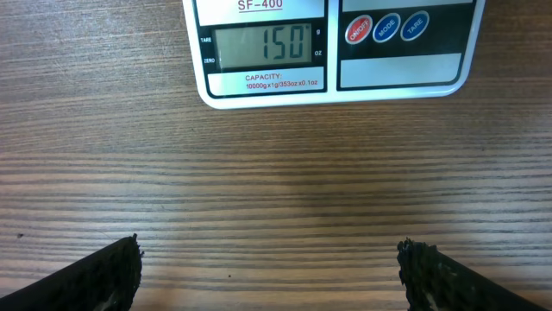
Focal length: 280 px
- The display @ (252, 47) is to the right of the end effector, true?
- no
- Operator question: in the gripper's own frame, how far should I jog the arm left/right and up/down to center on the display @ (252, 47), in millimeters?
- The gripper should go 12 mm left and 59 mm up.
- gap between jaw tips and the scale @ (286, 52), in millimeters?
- 105 mm from the fingertips.
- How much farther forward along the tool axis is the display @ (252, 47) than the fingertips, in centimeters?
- Looks like 8.9 cm.
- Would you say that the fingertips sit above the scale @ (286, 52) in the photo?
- No.
